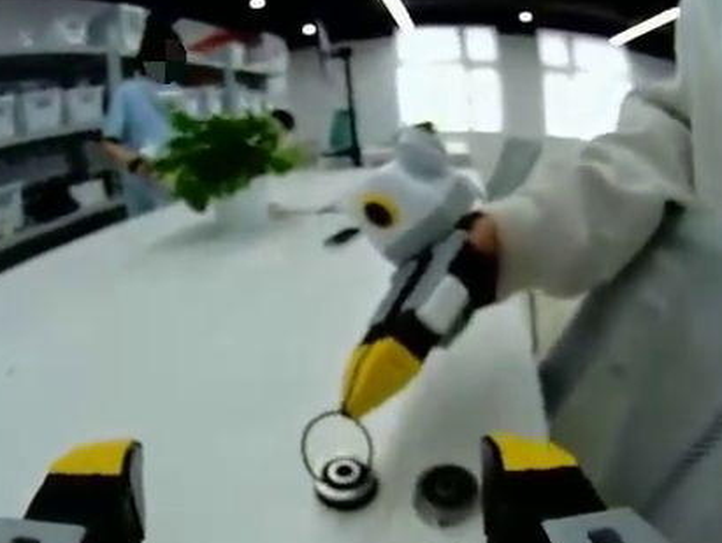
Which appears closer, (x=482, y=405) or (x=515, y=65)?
(x=482, y=405)

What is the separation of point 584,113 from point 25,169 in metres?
6.080

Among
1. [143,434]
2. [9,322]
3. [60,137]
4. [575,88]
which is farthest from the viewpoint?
[575,88]

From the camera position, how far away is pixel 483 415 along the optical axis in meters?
0.290

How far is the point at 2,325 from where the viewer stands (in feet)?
1.356

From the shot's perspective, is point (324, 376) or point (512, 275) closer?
point (512, 275)

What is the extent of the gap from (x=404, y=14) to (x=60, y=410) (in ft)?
16.661

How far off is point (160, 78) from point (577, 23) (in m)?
5.222

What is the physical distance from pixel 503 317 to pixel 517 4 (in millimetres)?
4741

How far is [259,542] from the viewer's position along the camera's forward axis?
0.597ft

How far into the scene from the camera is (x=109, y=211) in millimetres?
2332

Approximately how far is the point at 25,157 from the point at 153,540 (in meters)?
2.729

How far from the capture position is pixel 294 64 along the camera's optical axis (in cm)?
462.3

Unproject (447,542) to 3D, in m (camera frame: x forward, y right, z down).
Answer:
(0.182, 0.060, 0.164)

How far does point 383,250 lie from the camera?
28.3 centimetres

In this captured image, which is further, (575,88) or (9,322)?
(575,88)

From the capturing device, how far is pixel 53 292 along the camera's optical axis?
551mm

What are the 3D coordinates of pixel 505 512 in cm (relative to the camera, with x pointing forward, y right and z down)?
(7.4, 3.8, 5.9)

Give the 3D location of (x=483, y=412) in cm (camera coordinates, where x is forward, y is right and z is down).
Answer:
(29.4, 10.9, 11.9)

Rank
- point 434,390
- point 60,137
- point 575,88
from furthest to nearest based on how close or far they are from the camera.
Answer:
point 575,88 → point 60,137 → point 434,390

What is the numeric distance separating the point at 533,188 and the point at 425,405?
19.9cm

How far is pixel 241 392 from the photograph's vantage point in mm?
324

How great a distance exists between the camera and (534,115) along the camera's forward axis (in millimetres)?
4363
